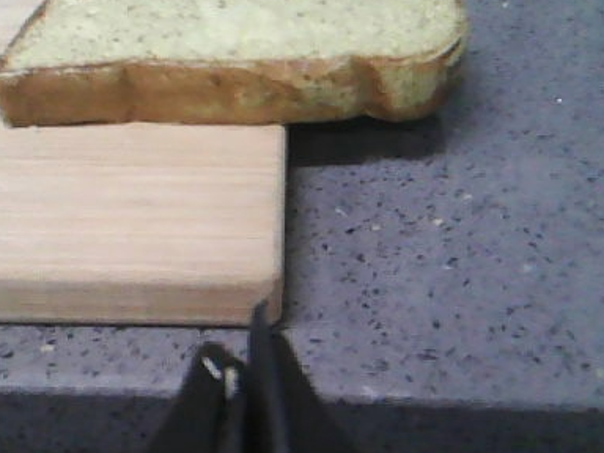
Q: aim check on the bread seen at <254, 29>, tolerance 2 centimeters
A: nope
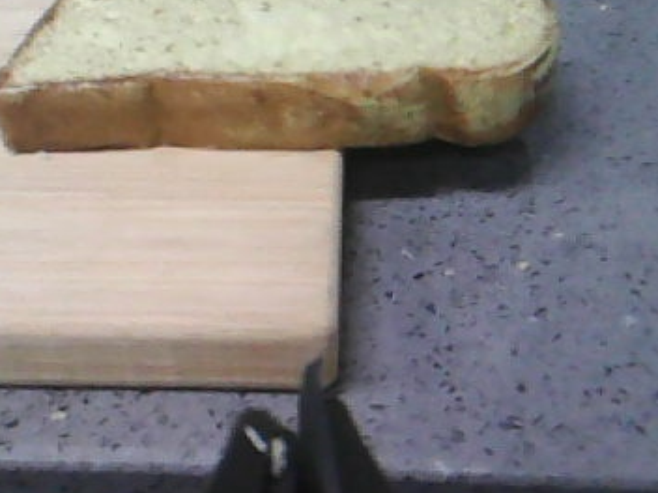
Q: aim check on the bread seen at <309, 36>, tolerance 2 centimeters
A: nope
